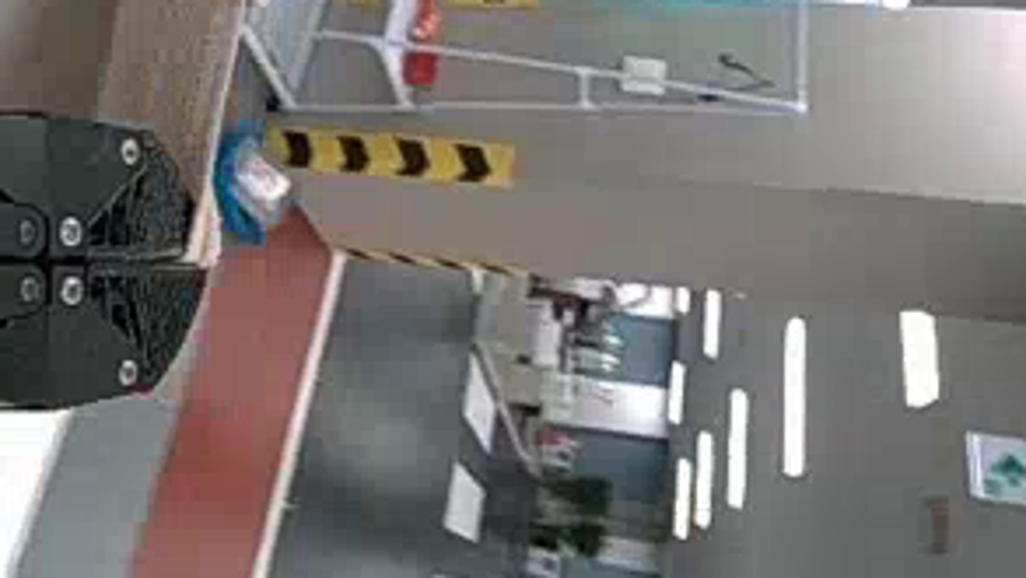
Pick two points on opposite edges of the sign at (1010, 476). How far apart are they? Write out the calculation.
Physical size ≈ 21.0 cm
Opposite edges: (1010, 439), (1010, 502)
Size in pixels = 502 - 439 = 63 px
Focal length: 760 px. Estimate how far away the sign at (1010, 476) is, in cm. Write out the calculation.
Depth = focal length * physical size / size in pixels = 760 * 21.0 / 63 = 253.3 cm
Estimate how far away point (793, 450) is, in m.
6.09
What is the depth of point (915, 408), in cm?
381.4
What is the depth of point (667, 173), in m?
2.16
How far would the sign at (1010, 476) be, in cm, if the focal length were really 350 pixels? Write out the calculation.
Depth = focal length * physical size / size in pixels = 350 * 21.0 / 63 = 116.7 cm
